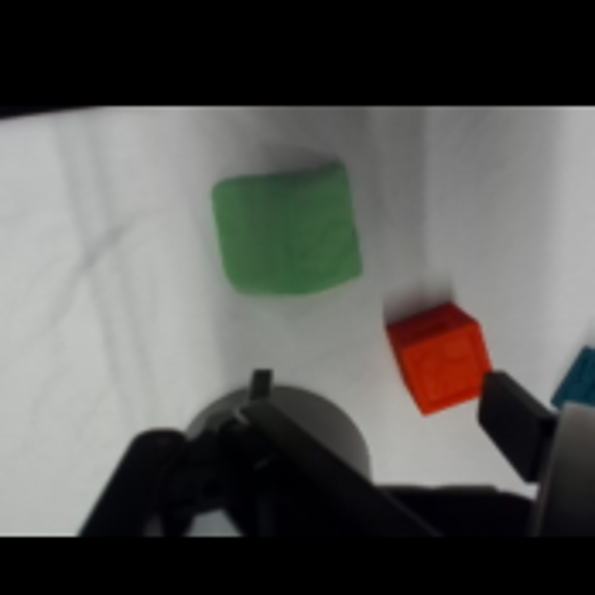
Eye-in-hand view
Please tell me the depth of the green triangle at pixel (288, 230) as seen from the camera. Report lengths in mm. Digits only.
285
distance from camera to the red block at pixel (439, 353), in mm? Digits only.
283
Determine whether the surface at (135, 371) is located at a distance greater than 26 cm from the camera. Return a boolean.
true
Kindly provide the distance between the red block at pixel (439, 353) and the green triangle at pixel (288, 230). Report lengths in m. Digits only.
0.133
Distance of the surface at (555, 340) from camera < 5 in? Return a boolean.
false
